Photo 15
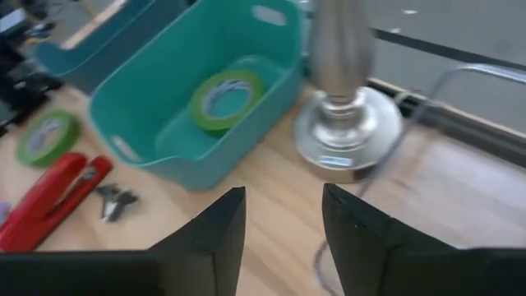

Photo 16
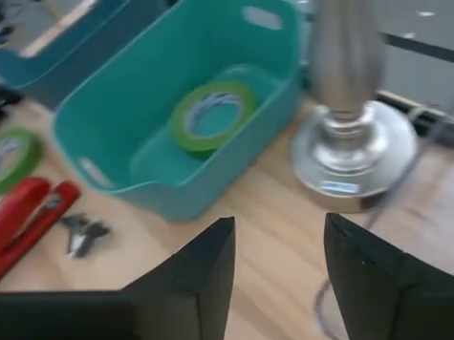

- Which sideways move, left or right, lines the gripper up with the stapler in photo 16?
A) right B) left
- B
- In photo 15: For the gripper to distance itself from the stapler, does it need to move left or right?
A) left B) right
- B
